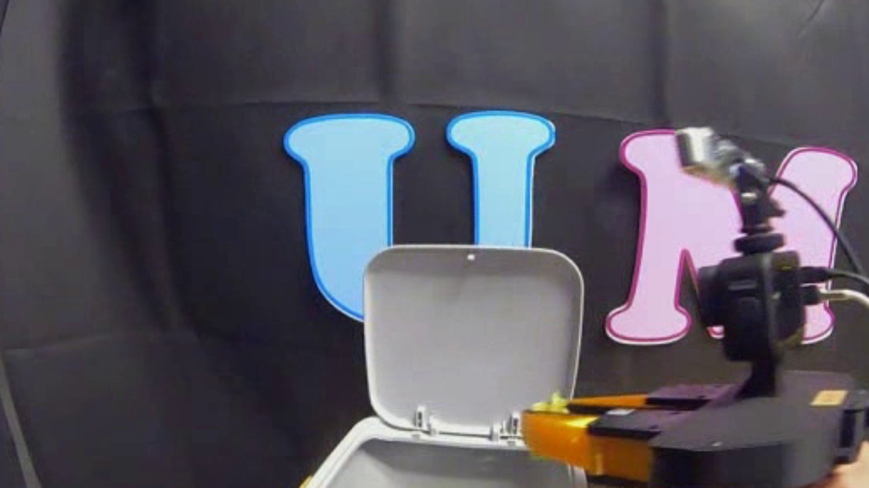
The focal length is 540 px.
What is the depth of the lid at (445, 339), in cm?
49.2
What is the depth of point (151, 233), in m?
0.698
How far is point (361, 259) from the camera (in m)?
0.671
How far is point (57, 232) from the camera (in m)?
0.631
